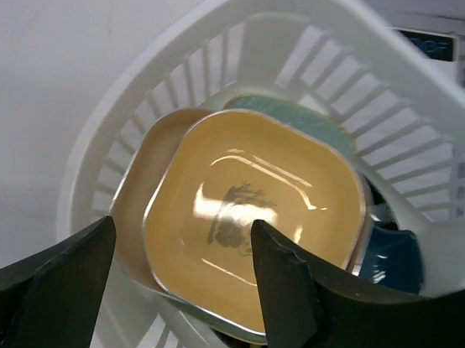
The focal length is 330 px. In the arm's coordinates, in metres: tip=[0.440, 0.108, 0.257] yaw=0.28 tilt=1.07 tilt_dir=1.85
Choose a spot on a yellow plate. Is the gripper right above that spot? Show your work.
Yellow plate: at (223, 241)
Spot straight below the gripper: (189, 235)
Gap right in the image ≈ 0.027 m
Gap up in the image ≈ -0.006 m
Image right, in the arm's axes = (cos(yaw), sin(yaw)) = (cos(0.28), sin(0.28)) = (0.961, 0.276)
Image up, in the arm's axes = (-sin(yaw), cos(yaw)) = (-0.276, 0.961)
Move = gap right × image right + gap up × image up = 0.027 × (0.961, 0.276) + (-0.006) × (-0.276, 0.961) = (0.028, 0.002) m
Goal = tip + move = (0.440, 0.108) + (0.028, 0.002) = (0.468, 0.110) m
Distance to move = √(0.028² + 0.002²) = 0.028 m
Lined up (within 0.02 m)? 0.028 ≥ 0.02, so no
